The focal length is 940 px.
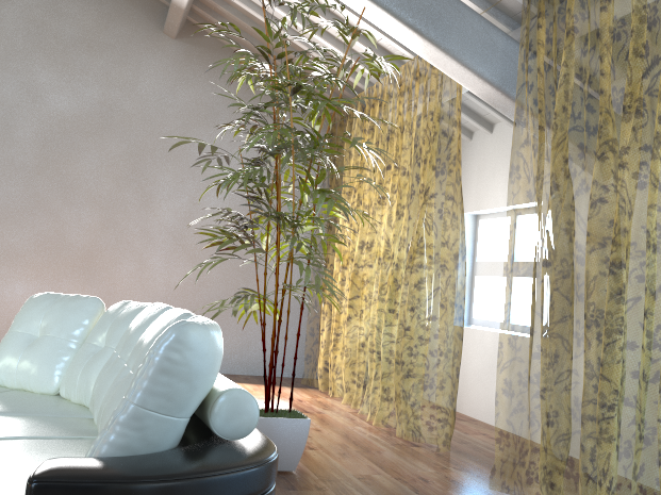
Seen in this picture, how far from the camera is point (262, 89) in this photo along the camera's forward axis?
941 centimetres

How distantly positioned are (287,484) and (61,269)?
17.0ft

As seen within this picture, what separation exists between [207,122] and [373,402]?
1327 centimetres

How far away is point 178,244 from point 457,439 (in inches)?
158

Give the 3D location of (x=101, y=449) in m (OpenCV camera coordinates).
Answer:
(-0.49, 0.43, 2.09)

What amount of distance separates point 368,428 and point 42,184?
430 centimetres

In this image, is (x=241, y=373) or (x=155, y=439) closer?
(x=155, y=439)

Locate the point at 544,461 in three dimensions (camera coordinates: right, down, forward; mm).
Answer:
(2759, 2753, 12197)

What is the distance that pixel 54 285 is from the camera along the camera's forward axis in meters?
8.92

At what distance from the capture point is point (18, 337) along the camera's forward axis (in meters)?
4.07

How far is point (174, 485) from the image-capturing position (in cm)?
191

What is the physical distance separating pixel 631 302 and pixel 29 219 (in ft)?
19.5

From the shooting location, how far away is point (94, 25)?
29.7 ft

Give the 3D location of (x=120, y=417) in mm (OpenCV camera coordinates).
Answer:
(-453, 367, 2096)

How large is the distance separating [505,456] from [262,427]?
646 cm

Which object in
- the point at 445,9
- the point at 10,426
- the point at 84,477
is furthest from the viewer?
the point at 445,9

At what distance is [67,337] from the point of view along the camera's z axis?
3954 mm

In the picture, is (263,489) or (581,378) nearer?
(263,489)

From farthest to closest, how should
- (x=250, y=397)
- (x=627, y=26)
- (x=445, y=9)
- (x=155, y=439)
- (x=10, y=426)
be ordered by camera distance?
(x=627, y=26) → (x=445, y=9) → (x=10, y=426) → (x=250, y=397) → (x=155, y=439)

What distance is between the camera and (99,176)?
903cm

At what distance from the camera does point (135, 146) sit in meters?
9.11

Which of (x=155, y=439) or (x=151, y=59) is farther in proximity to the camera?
(x=151, y=59)

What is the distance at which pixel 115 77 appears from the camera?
358 inches
